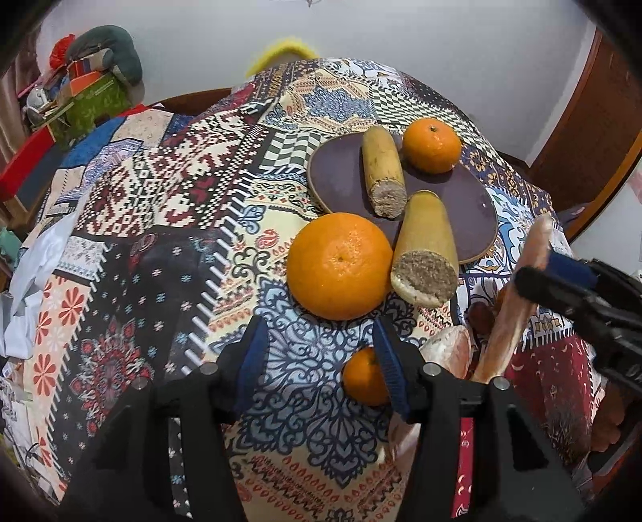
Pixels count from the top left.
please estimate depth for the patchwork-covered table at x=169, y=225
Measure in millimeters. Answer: 160 millimetres
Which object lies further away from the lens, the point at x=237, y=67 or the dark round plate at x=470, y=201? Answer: the point at x=237, y=67
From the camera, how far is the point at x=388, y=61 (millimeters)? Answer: 1022 millimetres
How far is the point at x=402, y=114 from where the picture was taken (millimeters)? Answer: 364 millimetres
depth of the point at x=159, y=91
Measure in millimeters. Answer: 968 millimetres
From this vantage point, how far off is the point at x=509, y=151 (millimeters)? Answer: 1545 millimetres
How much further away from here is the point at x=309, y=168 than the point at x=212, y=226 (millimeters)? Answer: 45 millimetres
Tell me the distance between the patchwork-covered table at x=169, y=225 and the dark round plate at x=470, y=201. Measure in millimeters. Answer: 283 millimetres
